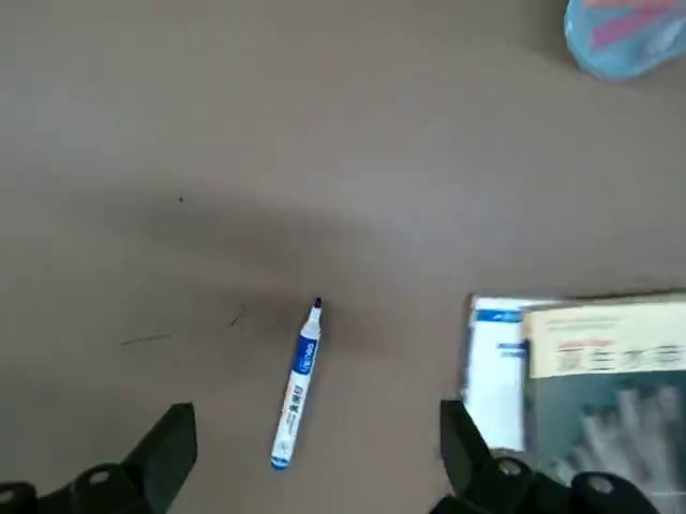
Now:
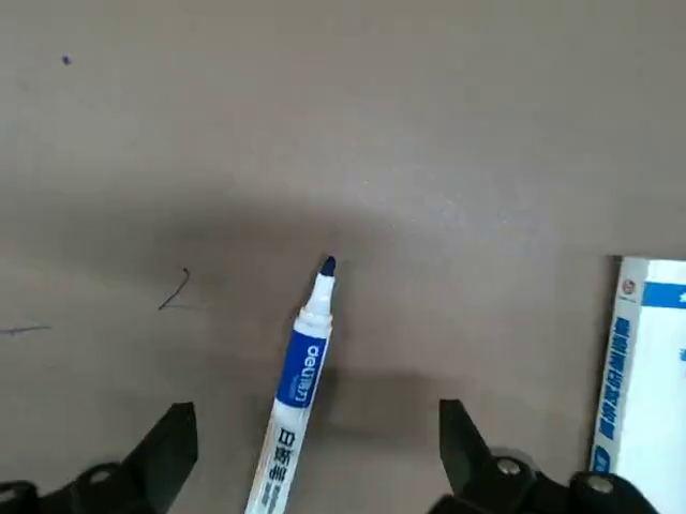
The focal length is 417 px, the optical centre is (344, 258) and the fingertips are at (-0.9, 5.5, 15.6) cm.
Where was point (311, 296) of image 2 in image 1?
[308, 319]
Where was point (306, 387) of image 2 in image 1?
[307, 364]
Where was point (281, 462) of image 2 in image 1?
[295, 402]
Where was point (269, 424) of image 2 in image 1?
[289, 383]
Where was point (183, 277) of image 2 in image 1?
[241, 310]
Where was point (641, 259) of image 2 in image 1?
[476, 297]
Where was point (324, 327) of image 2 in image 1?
[316, 334]
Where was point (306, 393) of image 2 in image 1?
[307, 367]
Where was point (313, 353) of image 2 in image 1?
[311, 347]
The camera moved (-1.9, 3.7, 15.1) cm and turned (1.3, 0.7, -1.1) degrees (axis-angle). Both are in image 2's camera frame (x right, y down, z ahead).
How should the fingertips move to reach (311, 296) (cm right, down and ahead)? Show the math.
Match in image 1: (308, 319)
Lens distortion: small
Without the rotation = (308, 319) rotated by (-1.3, -0.7, 1.1) degrees = (301, 328)
Disparity in y = 328 - 296 = 32 px
Pixels from centre = 328 - 258 = 70 px
Depth = (focal length × move down - pixels from centre × move ahead) / disparity = (417 × 3.7 - 70 × 15.1) / 32 = (1542.9 - 1057) / 32 = 485.9 / 32 = 15.2 cm
Right of the camera = (x - centre x) × depth / focal length = (311 - 344) × 15.2 / 417 = -1.2 cm
Down from the camera = (y - centre y) × depth / focal length = (296 - 258) × 15.2 / 417 = 1.4 cm
Offset = (right, down, depth) - fingertips = (-1.2, 1.4, 15.2) - (-0.9, 5.5, 15.6) = (-0.3, -4.1, -0.4) cm
Is that point where the fingertips would close? no
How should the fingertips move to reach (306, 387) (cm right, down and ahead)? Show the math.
Match in image 1: (307, 364)
Lens distortion: small, but the shift is too small to rely on once the turn is undone
Depth by eye ≈ 15.6 cm
Right of the camera = (x - centre x) × depth / focal length = (306 - 344) × 15.6 / 417 = -1.4 cm
Down from the camera = (y - centre y) × depth / focal length = (387 - 258) × 15.6 / 417 = 4.8 cm
Offset = (right, down, depth) - fingertips = (-1.4, 4.8, 15.6) - (-0.9, 5.5, 15.6) = (-0.5, -0.7, 0.0) cm
Is that point where the fingertips would close? yes
